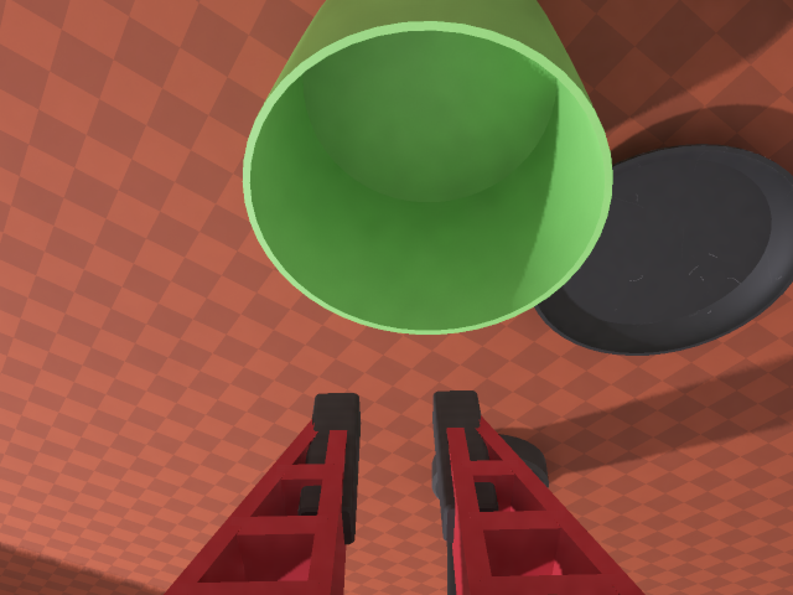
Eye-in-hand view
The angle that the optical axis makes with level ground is 47 degrees.
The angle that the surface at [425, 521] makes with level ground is 0 degrees.
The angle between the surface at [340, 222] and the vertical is 3 degrees.
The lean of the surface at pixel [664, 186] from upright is 90 degrees.
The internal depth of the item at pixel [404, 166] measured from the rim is 8.9 centimetres.
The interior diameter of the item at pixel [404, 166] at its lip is 12.2 centimetres.
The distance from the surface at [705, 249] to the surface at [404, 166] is 16.7 centimetres.
